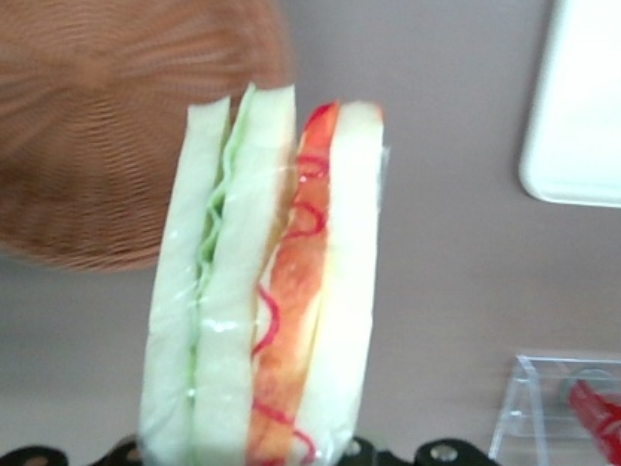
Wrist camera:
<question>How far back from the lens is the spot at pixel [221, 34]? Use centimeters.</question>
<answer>43.2 cm</answer>
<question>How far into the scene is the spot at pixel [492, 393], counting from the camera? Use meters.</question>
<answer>0.590 m</answer>
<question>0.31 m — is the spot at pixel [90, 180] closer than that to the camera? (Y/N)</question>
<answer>N</answer>
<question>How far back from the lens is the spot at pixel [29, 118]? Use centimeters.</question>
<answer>45.5 cm</answer>
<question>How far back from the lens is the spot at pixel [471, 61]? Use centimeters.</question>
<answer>46.2 cm</answer>
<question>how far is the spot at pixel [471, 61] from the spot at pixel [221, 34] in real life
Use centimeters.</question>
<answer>20.3 cm</answer>
